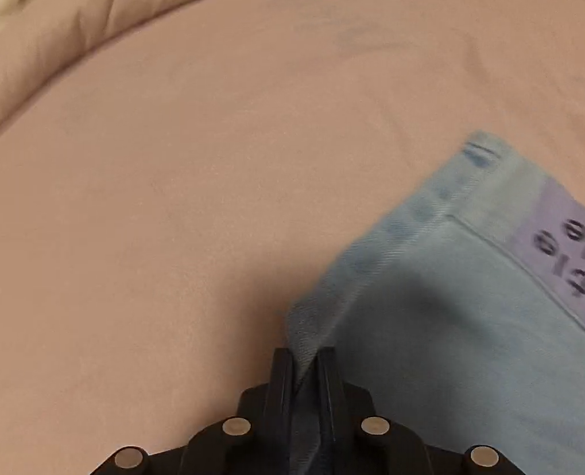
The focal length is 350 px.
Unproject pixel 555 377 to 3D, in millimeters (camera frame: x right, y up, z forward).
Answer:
(109, -55, 109)

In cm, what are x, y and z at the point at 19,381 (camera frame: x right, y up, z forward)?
(-16.6, -8.1, 15.3)

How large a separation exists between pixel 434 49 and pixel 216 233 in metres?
0.197

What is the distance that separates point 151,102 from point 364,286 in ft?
0.669

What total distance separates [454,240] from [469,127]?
0.266 ft

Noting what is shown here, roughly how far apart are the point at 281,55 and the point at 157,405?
0.766 feet

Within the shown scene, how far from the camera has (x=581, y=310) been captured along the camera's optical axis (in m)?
0.119

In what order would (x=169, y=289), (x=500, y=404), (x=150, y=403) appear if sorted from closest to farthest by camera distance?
(x=500, y=404) < (x=150, y=403) < (x=169, y=289)

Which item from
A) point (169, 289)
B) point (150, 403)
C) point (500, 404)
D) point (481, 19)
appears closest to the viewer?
point (500, 404)

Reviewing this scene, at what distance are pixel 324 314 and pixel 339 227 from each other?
0.045m

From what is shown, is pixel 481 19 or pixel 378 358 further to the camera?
pixel 481 19

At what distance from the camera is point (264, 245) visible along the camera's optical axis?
165mm

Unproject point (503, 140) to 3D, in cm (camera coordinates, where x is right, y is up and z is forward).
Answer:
(11.6, 5.7, 16.9)

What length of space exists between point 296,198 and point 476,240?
3.44 inches

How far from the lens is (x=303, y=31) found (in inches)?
9.69

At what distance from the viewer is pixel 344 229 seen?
0.162 metres

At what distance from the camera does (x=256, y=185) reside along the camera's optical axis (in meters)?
0.182

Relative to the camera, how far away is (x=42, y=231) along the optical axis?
20.0 centimetres

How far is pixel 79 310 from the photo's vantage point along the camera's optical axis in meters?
0.167

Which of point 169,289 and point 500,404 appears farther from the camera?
point 169,289

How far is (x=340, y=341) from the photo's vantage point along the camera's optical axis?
0.129 meters

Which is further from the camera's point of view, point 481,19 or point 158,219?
point 481,19

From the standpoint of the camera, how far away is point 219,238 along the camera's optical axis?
17.1cm
